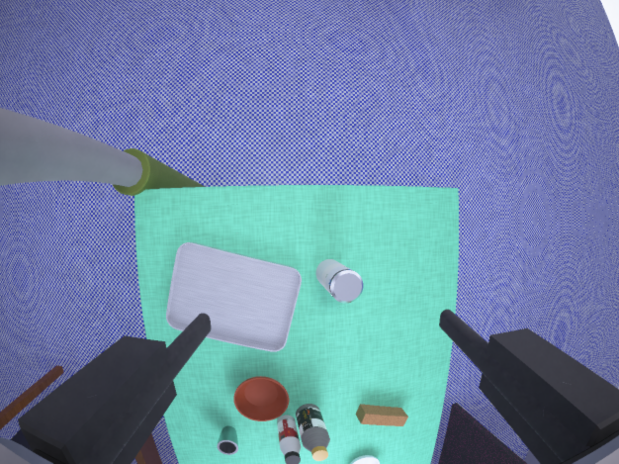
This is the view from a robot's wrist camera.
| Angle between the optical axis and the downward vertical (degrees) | 10 |
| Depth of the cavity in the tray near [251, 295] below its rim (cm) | 1.7 |
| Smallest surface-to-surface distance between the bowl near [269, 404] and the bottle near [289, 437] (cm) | 2.5 |
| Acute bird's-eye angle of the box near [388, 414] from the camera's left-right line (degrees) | 18 |
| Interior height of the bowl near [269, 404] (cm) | 2.9 |
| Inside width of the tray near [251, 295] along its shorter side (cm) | 16.8 |
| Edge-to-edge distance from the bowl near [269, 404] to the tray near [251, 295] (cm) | 5.5 |
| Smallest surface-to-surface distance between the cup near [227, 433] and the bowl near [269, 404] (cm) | 6.0 |
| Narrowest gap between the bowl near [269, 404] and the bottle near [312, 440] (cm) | 3.7 |
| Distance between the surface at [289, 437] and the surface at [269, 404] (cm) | 9.0 |
